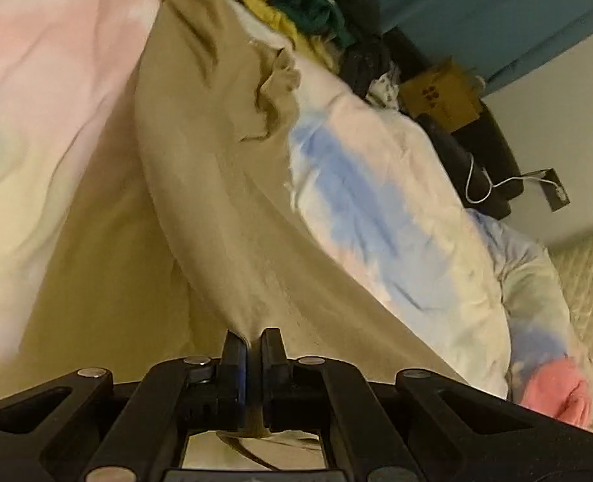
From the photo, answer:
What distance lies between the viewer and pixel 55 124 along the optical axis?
1.230 feet

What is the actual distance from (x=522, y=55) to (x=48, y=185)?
7.573 feet

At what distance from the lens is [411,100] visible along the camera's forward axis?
1.922 metres

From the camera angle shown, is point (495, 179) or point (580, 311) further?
point (495, 179)

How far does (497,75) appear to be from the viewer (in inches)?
84.61

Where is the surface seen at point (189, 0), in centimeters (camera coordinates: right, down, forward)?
(-13.0, -30.3, 54.5)

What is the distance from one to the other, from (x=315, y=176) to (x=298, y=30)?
2.876 ft

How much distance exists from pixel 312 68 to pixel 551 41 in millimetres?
1752

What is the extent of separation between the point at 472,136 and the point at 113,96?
1.786 metres

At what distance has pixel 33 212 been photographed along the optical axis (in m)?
0.329

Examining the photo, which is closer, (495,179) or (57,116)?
(57,116)

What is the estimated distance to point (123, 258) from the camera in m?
0.361

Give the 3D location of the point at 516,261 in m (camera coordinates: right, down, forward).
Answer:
(0.665, 0.064, 1.354)

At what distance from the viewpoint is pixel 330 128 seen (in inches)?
31.91

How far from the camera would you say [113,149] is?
0.401m

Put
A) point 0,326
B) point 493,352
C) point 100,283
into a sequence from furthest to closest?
1. point 493,352
2. point 100,283
3. point 0,326

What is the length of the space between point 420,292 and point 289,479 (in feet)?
2.621

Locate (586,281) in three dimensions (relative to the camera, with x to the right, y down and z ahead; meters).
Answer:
(1.068, 0.152, 1.540)

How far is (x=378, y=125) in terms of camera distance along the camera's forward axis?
3.073ft

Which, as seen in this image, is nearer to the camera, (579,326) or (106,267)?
(106,267)

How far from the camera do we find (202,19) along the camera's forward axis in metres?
0.539

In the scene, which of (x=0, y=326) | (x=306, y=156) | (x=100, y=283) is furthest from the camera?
(x=306, y=156)

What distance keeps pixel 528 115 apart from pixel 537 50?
341mm
